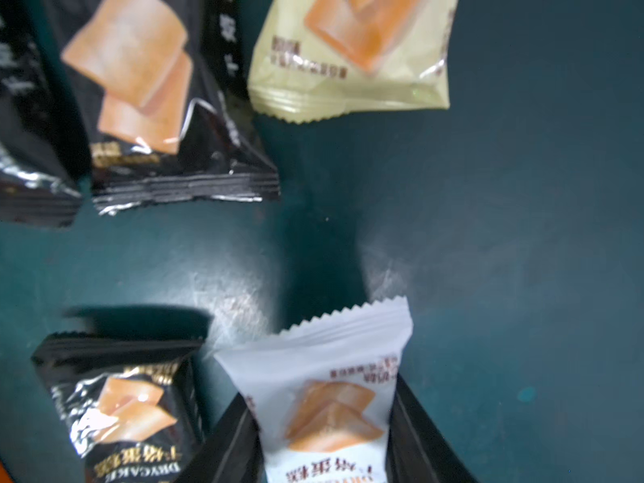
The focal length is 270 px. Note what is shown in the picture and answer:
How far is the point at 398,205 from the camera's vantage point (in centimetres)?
9.9

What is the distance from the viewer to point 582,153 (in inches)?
3.94

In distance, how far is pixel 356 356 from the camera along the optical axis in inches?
2.66

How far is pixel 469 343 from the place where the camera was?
12.5 cm

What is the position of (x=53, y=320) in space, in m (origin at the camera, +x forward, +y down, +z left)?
(0.101, 0.029, 0.105)

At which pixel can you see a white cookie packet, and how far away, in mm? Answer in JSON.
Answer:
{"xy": [325, 355], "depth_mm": 67}

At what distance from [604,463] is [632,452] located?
0.052 ft

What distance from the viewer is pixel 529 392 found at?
13.9 centimetres

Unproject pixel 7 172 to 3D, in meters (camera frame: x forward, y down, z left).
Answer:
(0.064, -0.016, 0.079)

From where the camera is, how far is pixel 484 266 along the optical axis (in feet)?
0.37

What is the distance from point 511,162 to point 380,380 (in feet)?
0.28

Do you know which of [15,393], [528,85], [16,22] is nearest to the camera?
[16,22]

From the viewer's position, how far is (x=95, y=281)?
0.10 metres

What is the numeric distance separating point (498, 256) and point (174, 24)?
0.414 ft

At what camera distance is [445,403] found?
0.447ft

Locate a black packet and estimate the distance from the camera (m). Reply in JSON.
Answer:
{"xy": [123, 401], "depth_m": 0.094}

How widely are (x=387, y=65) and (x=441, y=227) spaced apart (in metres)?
0.06

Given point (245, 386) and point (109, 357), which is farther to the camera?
point (109, 357)

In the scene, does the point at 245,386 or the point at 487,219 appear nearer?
the point at 245,386
